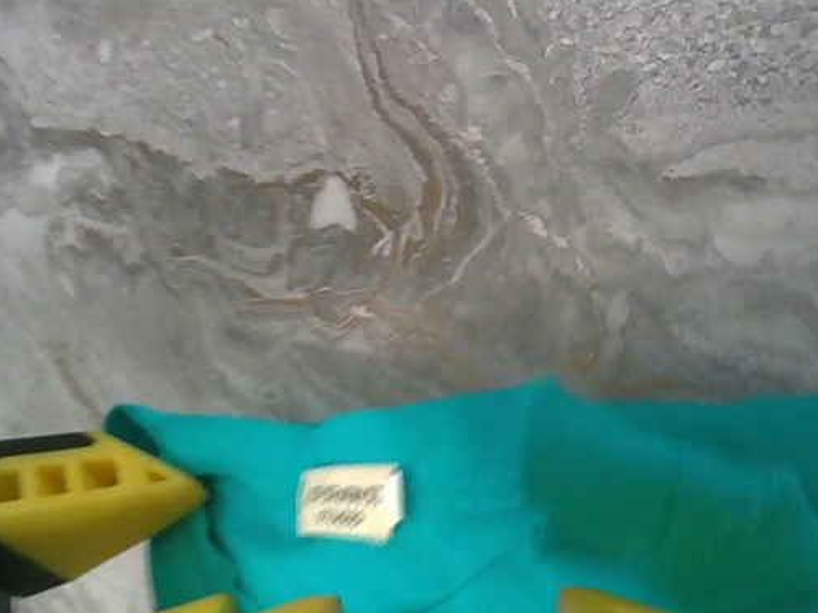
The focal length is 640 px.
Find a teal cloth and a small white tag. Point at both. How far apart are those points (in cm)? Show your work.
Teal cloth: pixel (749, 518), depth ≈ 10.4 cm
Small white tag: pixel (349, 502), depth ≈ 14.5 cm
Gap in the image plane ≈ 7.1 cm
Depth gap = 14.5 - 10.4 = 4.1 cm
Distance = sqrt(gap in the image plane^2 + depth gap^2) = sqrt(7.1^2 + 4.1^2) = 8.2 cm
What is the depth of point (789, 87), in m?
0.129
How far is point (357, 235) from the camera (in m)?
0.204
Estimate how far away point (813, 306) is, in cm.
12.8
